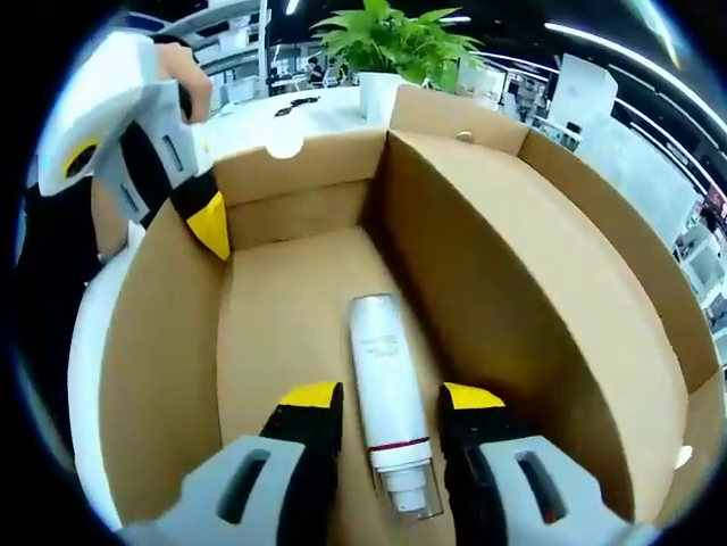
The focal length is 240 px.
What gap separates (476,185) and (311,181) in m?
0.122

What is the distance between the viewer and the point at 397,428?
0.090 meters

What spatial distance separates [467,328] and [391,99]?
1.759 feet

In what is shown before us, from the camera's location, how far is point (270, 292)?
0.171 meters

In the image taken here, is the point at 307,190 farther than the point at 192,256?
Yes

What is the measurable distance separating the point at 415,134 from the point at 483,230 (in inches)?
4.53

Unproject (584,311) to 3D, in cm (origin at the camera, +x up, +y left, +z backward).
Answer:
(-1.3, -7.6, -6.6)

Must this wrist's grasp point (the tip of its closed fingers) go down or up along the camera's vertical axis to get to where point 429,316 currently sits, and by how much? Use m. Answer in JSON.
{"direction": "up", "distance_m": 0.029}

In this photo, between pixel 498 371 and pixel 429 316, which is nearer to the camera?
pixel 498 371

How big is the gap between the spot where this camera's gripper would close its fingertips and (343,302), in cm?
6.9

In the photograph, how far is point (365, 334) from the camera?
0.383ft

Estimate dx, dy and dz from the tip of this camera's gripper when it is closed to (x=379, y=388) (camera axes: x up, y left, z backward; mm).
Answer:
(5, 12, 26)

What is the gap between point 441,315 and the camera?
14.3 cm

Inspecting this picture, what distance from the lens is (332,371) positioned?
138 mm

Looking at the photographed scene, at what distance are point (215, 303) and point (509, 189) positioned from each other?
0.219m

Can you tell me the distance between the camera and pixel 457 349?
13.1 centimetres

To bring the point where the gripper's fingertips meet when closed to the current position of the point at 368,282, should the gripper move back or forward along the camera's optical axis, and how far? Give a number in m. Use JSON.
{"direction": "forward", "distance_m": 0.055}

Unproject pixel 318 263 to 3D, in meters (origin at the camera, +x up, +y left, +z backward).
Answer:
(0.012, 0.052, -0.193)

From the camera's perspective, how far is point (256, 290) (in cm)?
17.1

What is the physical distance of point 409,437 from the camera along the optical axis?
0.088 metres

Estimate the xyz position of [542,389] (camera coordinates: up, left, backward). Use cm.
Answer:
(-4.4, -6.3, -7.0)

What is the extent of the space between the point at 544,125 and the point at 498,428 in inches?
146.48

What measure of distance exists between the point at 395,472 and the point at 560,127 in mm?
3527

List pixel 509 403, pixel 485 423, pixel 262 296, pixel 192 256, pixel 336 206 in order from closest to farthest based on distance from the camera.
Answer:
pixel 485 423 → pixel 509 403 → pixel 192 256 → pixel 262 296 → pixel 336 206

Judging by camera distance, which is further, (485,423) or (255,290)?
(255,290)

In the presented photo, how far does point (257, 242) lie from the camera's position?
0.643 ft

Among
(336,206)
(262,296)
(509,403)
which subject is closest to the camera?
(509,403)
